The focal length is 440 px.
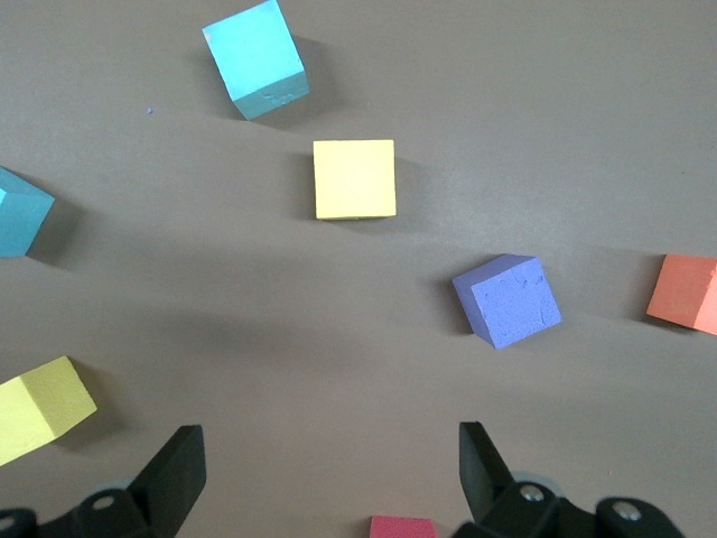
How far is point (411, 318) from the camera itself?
412 mm

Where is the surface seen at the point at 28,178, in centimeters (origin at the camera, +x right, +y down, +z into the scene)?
(-30.1, -8.3, 38.9)

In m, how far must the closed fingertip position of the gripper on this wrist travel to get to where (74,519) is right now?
0.086

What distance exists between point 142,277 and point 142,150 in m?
0.115

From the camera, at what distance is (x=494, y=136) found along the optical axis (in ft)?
1.318

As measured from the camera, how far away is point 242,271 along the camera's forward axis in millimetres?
402

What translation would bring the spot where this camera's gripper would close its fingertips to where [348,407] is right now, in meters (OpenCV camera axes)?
(-0.001, 0.072, 0.253)

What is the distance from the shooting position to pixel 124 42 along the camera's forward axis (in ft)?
1.252

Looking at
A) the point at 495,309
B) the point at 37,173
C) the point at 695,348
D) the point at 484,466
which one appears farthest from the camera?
the point at 695,348

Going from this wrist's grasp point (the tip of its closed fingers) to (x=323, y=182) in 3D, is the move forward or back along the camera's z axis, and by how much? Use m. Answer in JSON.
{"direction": "forward", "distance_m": 0.177}

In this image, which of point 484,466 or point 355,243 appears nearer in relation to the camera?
point 484,466

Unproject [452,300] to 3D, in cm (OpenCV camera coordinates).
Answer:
(8.7, 2.9, 41.3)

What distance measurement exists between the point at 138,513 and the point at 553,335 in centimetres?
40.1

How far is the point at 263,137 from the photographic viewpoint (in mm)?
394

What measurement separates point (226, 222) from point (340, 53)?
0.606 ft

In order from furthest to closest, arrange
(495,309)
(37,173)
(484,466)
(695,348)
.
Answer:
(695,348)
(37,173)
(495,309)
(484,466)

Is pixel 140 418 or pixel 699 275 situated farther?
pixel 140 418

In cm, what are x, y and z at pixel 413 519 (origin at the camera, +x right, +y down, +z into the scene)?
(5.3, 24.8, 42.8)

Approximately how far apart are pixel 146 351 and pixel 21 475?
170 mm

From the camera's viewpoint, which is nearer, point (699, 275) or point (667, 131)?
point (699, 275)

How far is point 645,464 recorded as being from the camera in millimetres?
434

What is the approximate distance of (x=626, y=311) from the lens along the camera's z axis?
42.1cm

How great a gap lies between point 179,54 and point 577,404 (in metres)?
0.500

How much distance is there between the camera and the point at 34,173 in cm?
38.8

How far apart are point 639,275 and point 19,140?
591 mm

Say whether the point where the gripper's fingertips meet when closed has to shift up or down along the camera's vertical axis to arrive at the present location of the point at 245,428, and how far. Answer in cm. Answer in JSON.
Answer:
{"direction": "down", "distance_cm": 9.2}

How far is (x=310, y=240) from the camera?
40.3 centimetres
